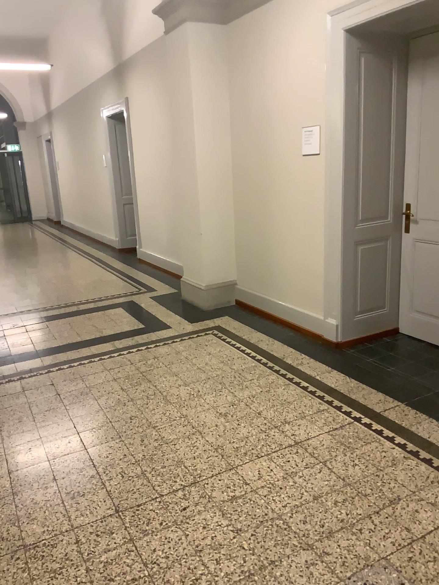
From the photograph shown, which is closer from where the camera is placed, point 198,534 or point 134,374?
point 198,534

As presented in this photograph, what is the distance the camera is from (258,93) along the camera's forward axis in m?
4.36

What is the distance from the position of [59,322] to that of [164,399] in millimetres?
2120

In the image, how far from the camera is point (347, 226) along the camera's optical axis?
3.75 meters

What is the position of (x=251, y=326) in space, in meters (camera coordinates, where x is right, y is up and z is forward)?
(0.30, -0.38, 4.48)

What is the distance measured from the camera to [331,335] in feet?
13.0

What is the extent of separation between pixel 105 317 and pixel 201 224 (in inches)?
53.7

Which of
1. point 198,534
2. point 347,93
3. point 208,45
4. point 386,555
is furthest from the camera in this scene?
point 208,45

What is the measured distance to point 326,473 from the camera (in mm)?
2367

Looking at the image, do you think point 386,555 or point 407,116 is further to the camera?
point 407,116

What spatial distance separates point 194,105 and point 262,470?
11.6 feet

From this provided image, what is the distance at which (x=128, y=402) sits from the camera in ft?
10.5

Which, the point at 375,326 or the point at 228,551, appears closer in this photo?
the point at 228,551

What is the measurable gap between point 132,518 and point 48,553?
0.36 metres

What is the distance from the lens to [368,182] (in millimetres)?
3756

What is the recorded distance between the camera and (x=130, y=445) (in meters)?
2.69

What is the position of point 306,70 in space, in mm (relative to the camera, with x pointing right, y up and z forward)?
(675, 1655, 3729)

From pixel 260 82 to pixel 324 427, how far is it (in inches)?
120

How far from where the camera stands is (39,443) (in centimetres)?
276

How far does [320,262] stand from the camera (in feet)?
13.1

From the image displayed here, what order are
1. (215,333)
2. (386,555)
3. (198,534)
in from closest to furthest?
(386,555)
(198,534)
(215,333)

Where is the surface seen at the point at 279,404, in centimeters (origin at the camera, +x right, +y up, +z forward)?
(38, -75, 306)

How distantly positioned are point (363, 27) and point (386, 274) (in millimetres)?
1849
